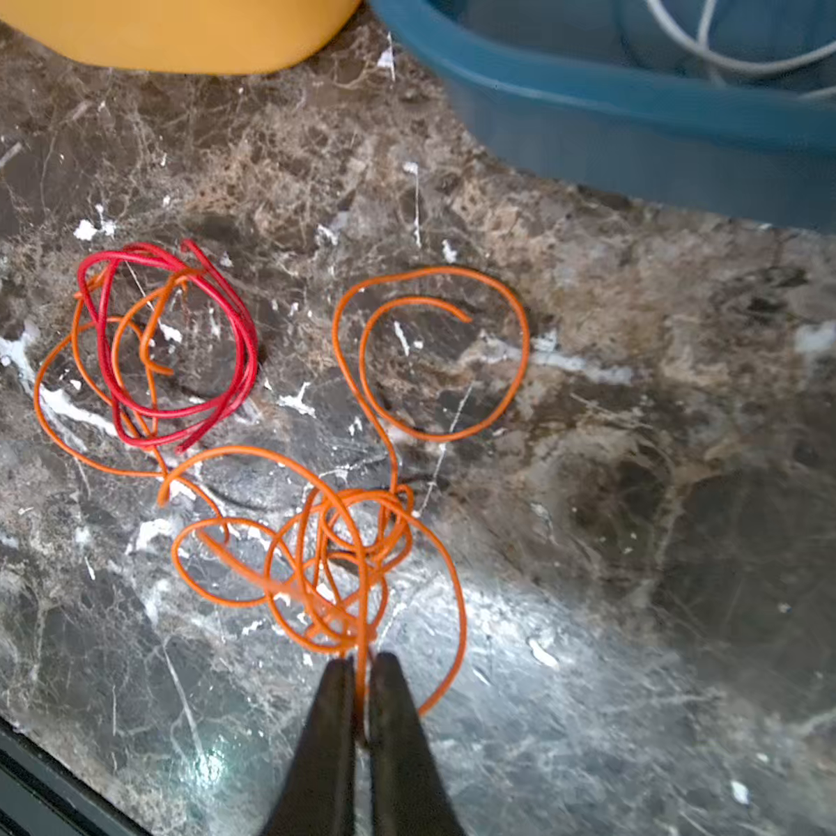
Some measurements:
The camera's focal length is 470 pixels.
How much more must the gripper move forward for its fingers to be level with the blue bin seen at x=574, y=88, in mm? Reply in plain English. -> Looking down the gripper's axis, the fingertips are behind the blue bin seen at x=574, y=88 by 18 mm.
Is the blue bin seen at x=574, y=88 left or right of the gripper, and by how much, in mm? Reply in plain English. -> To be in line with the blue bin seen at x=574, y=88, the fingertips should slide 31 mm right.
